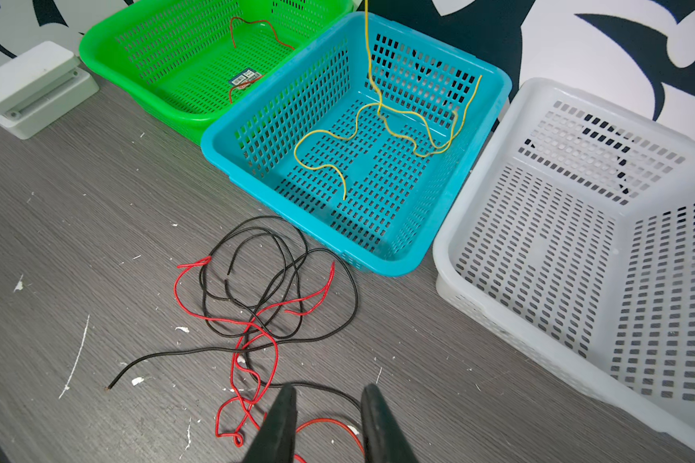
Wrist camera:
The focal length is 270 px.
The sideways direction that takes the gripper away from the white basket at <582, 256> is left.
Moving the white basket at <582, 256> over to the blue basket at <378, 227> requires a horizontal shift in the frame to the left.
